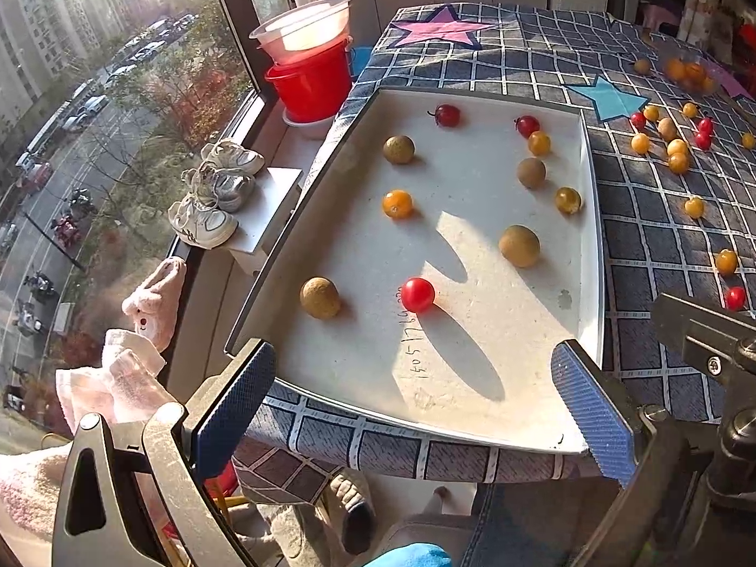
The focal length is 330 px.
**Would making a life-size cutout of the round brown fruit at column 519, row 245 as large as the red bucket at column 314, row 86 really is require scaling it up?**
yes

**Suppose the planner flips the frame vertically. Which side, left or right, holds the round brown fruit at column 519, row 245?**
right

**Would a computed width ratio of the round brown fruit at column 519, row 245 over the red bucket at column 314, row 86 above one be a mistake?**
yes

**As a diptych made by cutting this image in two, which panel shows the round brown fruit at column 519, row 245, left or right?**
right

